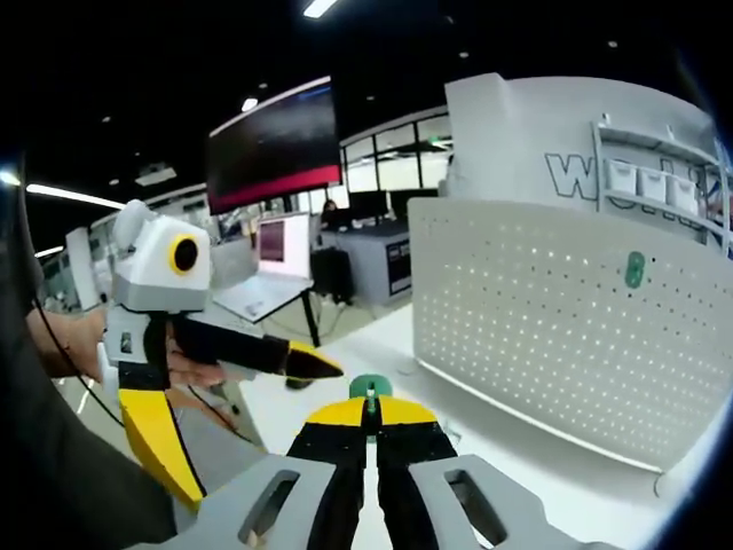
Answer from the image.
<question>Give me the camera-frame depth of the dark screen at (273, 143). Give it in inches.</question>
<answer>23.8 in.</answer>
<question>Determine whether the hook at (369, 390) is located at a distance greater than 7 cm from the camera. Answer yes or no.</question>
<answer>Yes.</answer>
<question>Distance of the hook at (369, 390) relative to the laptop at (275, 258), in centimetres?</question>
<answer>85.2 cm.</answer>
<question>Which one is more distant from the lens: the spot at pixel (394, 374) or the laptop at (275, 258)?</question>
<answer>The laptop at (275, 258).</answer>
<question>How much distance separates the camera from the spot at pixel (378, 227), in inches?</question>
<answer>116.3 in.</answer>
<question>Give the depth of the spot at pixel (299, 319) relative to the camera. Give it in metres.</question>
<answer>2.651 m.</answer>
